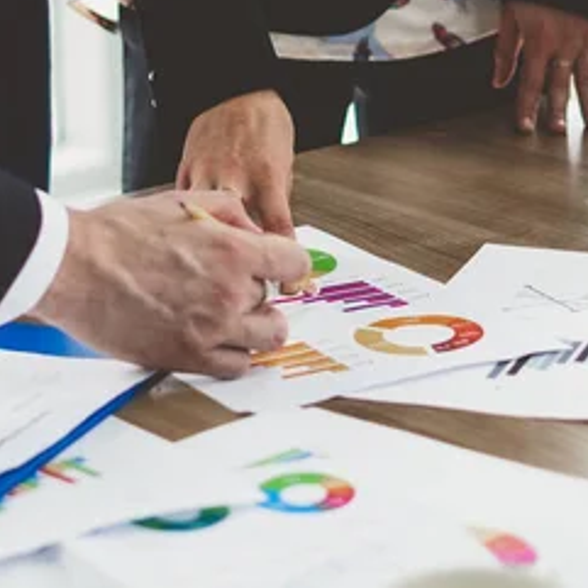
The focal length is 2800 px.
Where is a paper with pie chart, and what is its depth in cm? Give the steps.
Position in the image: (372, 354)
Endpoints: (191, 384), (552, 340)
Span in the image = √((552 - 191)² + (384 - 340)²) = 364 px
Real span ≈ 21.7 cm
Depth = focal length × real span / span in the image = 2800 × 21.7 / 364 = 166.9 cm
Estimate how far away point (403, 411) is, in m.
1.578
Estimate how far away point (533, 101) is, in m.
2.173
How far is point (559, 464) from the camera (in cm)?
150.2
